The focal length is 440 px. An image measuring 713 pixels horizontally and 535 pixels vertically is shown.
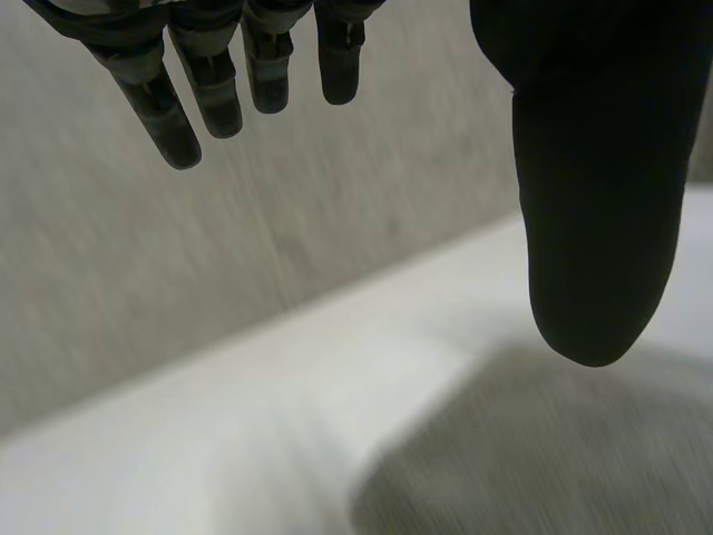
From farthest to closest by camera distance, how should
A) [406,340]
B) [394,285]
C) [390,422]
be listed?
[394,285] → [406,340] → [390,422]

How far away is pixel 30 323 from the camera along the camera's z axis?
559 mm

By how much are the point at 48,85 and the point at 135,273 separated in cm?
25.0

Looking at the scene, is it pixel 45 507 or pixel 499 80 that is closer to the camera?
pixel 45 507

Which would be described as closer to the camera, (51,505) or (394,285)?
(51,505)

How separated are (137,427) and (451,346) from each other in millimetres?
382

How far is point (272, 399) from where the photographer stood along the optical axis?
494mm

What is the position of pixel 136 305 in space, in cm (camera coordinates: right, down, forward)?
(-30.8, 4.9, 60.7)

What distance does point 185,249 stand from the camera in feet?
2.03

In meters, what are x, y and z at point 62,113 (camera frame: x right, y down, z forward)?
(-0.364, -0.195, 0.535)

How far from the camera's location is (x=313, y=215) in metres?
0.69

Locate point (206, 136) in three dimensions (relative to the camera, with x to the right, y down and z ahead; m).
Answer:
(-0.210, -0.187, 0.605)

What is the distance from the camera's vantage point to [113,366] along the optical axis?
60.7 centimetres

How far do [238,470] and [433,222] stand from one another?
52.7 centimetres

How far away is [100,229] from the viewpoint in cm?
57.3

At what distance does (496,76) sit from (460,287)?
0.43 metres

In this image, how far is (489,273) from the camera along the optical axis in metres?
0.63

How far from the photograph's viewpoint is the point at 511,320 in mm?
488

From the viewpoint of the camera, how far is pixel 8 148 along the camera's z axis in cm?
51.9

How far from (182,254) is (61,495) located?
31.3 cm

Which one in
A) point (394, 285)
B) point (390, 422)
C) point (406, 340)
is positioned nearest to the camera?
point (390, 422)

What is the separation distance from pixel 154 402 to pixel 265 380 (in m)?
0.15
